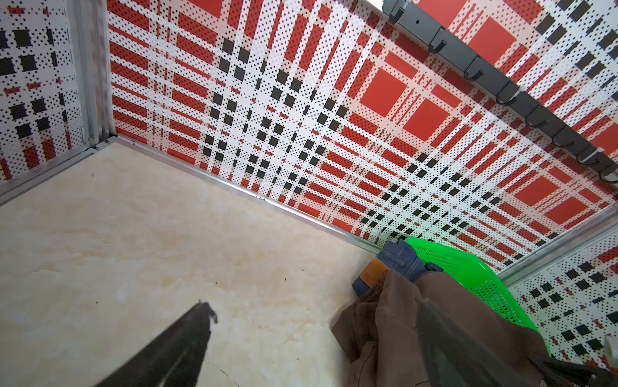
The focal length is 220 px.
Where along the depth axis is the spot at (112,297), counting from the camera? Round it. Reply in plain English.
Roughly 0.30 m.
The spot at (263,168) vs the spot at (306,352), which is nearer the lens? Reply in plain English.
The spot at (306,352) is the nearer one.
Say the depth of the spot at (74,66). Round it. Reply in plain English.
0.40 m from the camera.
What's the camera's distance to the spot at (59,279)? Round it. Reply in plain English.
I'd say 0.28 m.
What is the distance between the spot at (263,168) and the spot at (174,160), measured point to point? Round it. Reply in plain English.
Roughly 0.22 m.
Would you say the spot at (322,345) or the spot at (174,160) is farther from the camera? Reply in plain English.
The farther one is the spot at (174,160).
